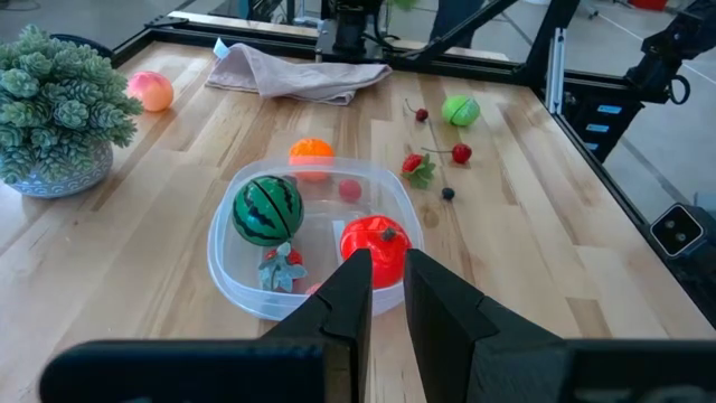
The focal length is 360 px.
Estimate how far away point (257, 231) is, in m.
0.294
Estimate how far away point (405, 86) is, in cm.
63.9
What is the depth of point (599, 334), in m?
0.308
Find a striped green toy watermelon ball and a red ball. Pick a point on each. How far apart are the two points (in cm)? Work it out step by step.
Striped green toy watermelon ball: pixel (266, 212), depth ≈ 29.2 cm
Red ball: pixel (349, 186), depth ≈ 38.3 cm
Difference in the image plane ≈ 6.9 cm
Depth difference = 38.3 − 29.2 = 9.1 cm
Total distance = √(difference in the image plane² + depth difference²) = √(6.9² + 9.1²) = 11.4 cm
